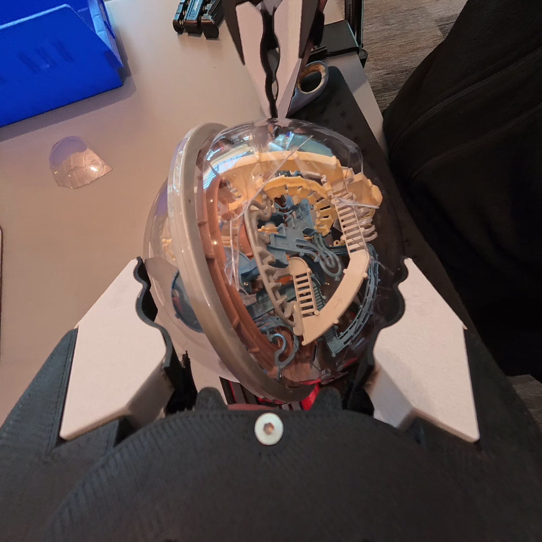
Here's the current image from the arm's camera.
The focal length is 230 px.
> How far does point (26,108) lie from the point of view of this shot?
around 34.3 cm
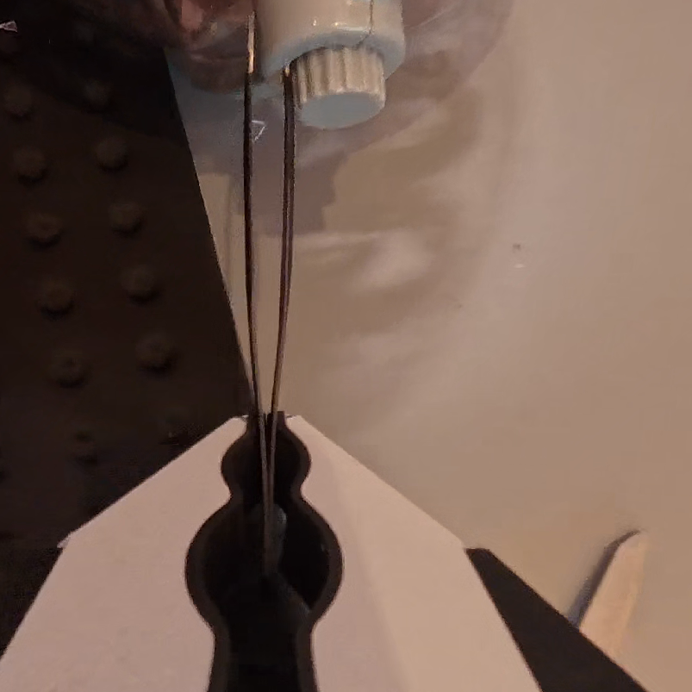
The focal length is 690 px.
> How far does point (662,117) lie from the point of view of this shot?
around 25.4 cm
